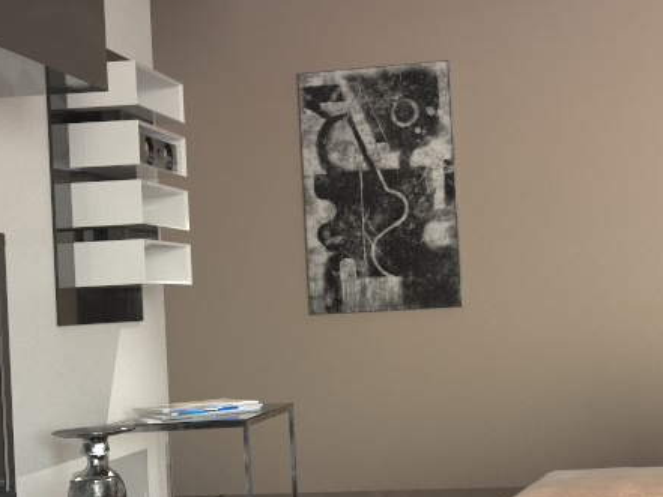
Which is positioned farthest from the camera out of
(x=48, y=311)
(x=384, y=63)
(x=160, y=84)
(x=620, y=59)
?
(x=384, y=63)

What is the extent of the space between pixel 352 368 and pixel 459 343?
0.54 m

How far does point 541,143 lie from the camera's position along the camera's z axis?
6.11 meters

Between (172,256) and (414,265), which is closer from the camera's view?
(172,256)

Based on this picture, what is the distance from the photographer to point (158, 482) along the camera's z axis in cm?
482

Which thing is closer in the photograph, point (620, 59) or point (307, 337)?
point (620, 59)

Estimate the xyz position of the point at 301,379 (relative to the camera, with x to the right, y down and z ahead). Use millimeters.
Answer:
(-139, 632, 6507)

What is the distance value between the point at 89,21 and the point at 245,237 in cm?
329

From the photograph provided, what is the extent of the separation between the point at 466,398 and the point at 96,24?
10.8 feet

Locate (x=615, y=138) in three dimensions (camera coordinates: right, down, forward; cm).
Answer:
(130, -51, 599)

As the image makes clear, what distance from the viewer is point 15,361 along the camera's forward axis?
378 centimetres

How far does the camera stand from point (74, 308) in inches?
164

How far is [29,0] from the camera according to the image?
305cm

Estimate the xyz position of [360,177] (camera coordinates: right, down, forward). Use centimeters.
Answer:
(14, -34, 639)

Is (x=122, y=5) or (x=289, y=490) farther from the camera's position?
(x=289, y=490)

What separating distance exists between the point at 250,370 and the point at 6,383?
3251 millimetres

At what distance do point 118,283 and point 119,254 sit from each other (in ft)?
0.28

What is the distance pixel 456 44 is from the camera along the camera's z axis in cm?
627

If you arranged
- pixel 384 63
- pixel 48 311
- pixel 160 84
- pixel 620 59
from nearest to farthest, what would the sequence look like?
pixel 48 311 < pixel 160 84 < pixel 620 59 < pixel 384 63

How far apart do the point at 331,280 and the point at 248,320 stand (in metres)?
0.48

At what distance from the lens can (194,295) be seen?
6.71 m

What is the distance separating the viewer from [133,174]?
447 centimetres

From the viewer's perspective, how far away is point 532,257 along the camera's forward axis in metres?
6.11
